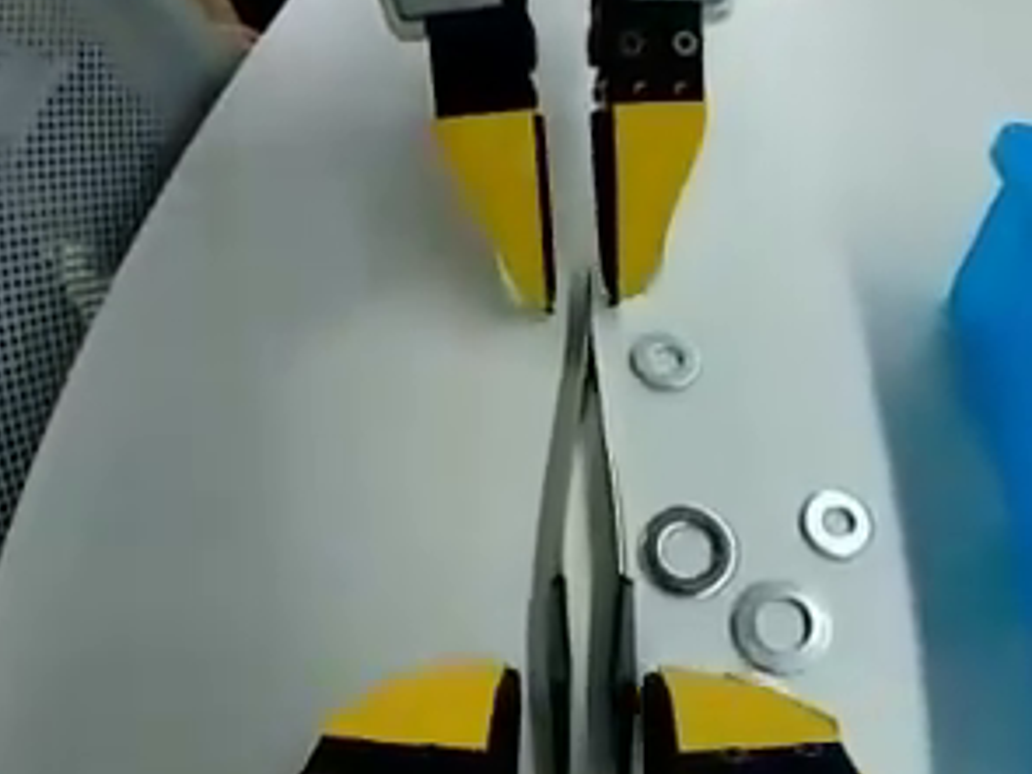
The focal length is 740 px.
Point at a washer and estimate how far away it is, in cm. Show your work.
Location: (690, 583)
Edge pixels: (641, 551), (736, 551)
Size in the image = 736 - 641 = 95 px
True size ≈ 1.9 cm
Distance = focal length * true size / size in the image = 740 * 1.9 / 95 = 14.8 cm
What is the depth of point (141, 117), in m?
0.22
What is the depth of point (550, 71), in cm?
24.1
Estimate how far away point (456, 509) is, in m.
0.14
